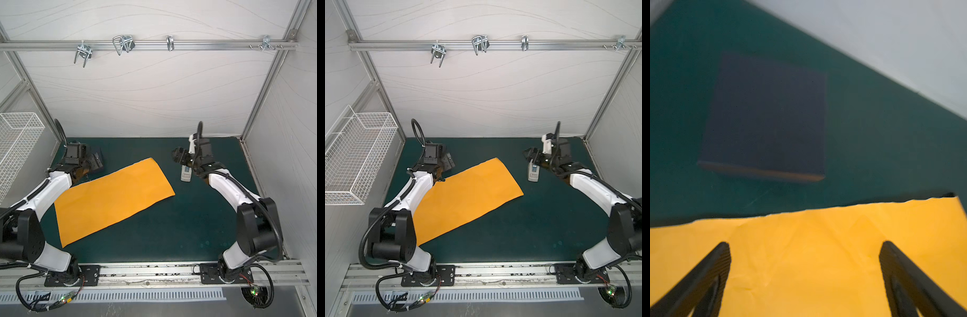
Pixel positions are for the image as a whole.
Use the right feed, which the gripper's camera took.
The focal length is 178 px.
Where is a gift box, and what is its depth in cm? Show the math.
Position in the image: (765, 115)
Edge pixels: (709, 110), (825, 129)
Apparent size = √((825 - 709)² + (129 - 110)²) = 118 px
Physical size ≈ 13.1 cm
Depth = focal length × physical size / apparent size = 178 × 13.1 / 118 = 19.8 cm
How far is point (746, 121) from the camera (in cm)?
19.6
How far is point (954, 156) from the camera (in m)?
0.354
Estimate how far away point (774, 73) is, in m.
0.223
